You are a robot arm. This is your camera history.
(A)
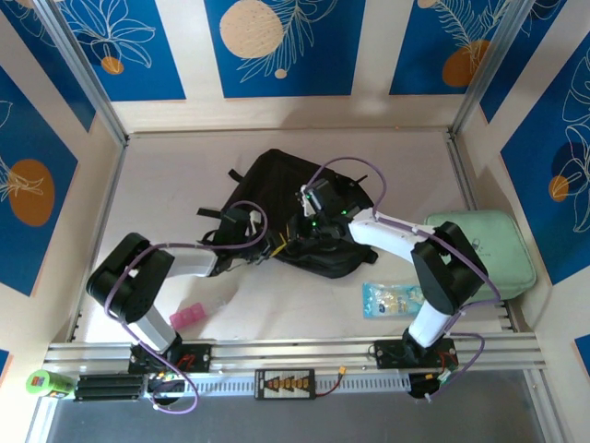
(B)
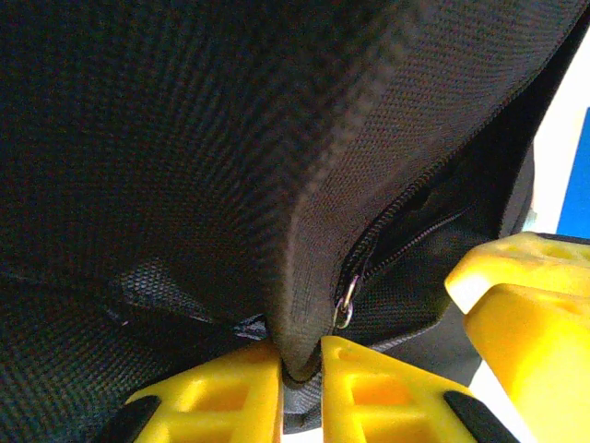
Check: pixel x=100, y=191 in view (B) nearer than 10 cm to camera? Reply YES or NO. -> YES
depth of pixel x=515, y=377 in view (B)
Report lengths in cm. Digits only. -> 7.8
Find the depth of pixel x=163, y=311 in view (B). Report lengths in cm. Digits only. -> 8.9
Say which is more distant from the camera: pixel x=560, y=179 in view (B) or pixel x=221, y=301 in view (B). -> pixel x=560, y=179 in view (B)
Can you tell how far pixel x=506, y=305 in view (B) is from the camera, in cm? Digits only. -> 8.2
